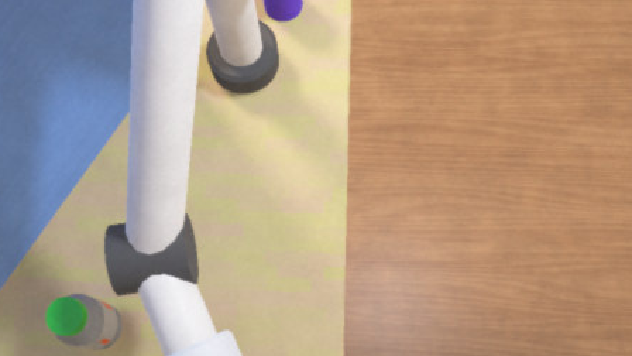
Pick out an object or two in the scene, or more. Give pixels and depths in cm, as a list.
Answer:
- bottle (83,321): 53.8 cm

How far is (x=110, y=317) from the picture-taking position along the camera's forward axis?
23.19 inches

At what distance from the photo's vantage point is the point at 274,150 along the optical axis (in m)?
0.669

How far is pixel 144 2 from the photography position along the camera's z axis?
0.379 metres

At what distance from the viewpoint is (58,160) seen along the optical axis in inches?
23.86

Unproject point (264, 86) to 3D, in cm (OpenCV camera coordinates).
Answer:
(-5.2, -8.8, 68.2)

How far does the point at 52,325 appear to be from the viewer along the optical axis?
1.745 ft

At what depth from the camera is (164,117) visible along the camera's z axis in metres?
0.415

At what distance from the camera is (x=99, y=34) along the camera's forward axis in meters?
0.561

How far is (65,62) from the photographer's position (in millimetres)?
538
